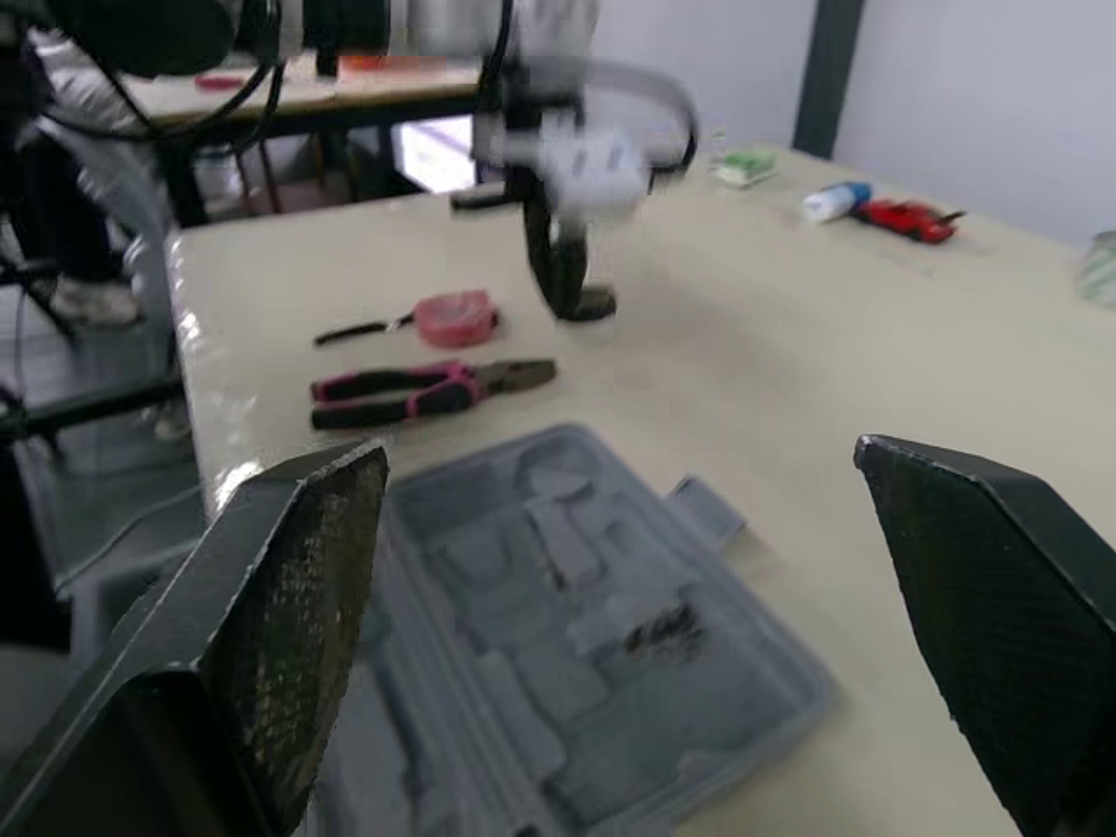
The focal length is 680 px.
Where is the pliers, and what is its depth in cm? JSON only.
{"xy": [450, 387], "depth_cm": 41.4}
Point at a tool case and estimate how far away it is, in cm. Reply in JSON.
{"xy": [567, 672], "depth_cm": 25.6}
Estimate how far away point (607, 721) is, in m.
0.24
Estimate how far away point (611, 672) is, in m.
0.26
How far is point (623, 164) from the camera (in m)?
0.34
